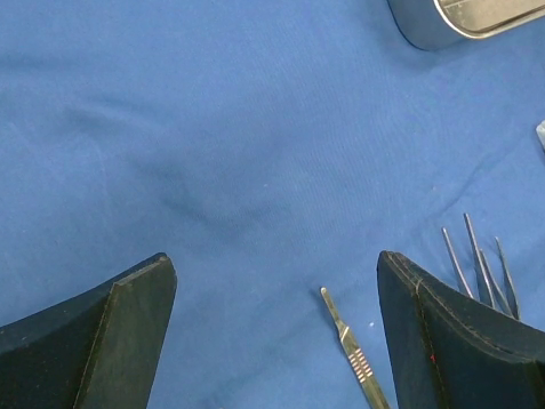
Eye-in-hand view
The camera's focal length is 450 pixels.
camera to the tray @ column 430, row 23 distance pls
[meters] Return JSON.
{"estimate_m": 0.260}
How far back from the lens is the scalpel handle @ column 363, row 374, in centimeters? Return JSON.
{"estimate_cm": 26.3}
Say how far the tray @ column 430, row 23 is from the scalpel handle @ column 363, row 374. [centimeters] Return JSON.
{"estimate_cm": 21.2}
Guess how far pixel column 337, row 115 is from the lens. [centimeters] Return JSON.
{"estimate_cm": 26.8}
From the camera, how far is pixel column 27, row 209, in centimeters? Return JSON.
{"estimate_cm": 21.3}
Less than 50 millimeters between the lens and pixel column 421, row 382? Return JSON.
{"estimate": false}
